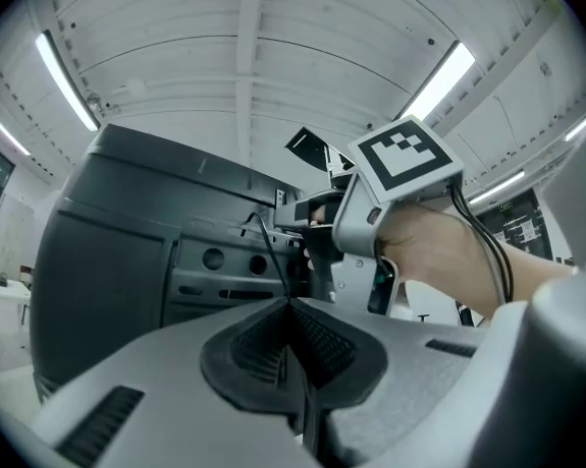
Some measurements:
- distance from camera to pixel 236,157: 186.3 centimetres
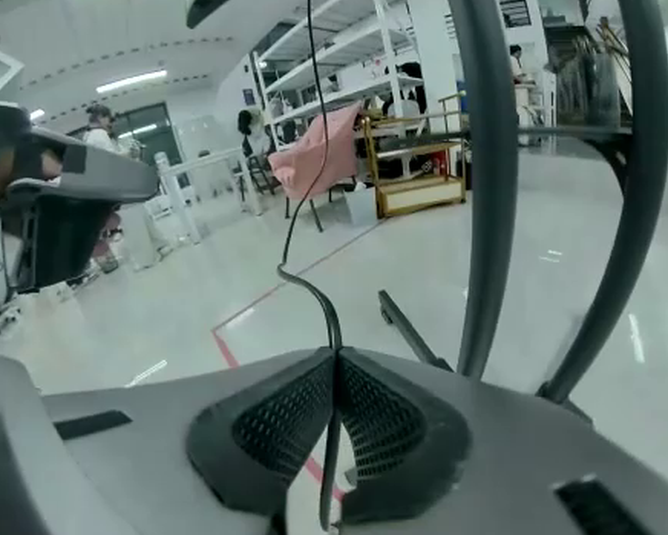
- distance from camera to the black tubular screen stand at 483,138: 17.6 centimetres
